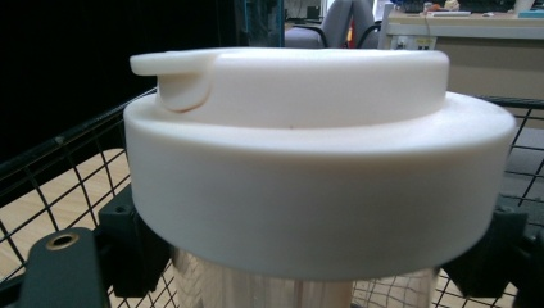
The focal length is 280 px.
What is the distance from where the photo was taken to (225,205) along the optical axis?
0.05 meters

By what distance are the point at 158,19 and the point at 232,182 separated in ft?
4.37

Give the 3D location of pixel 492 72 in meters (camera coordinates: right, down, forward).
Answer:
(0.906, -0.337, 1.131)

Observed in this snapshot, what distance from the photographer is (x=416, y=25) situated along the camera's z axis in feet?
3.74

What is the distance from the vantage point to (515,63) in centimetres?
109.2

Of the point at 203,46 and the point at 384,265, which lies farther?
the point at 203,46

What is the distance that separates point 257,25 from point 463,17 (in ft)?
3.09

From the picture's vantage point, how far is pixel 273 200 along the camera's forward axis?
0.148ft

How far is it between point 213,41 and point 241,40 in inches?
5.91

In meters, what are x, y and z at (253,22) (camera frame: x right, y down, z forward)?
(-0.090, -0.682, 1.430)

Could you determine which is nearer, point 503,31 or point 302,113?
point 302,113

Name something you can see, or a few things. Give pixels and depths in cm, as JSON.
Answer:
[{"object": "lid", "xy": [308, 159], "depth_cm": 4.2}]

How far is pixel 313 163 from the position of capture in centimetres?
4.2

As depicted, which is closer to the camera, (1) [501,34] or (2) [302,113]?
(2) [302,113]

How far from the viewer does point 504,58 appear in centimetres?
109.4

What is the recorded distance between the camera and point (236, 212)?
0.05 meters

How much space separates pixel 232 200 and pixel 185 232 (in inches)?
0.54

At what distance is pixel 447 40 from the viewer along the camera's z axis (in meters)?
1.14
